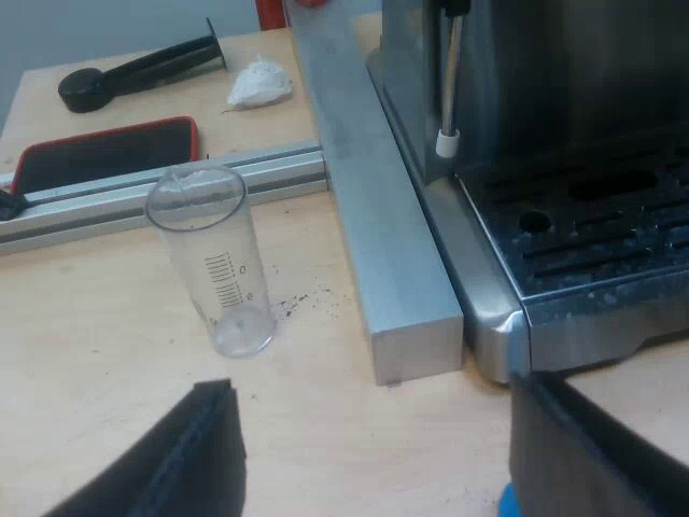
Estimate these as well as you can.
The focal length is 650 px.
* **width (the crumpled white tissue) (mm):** 52
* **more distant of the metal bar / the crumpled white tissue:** crumpled white tissue
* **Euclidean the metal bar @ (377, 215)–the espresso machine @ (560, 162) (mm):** 122
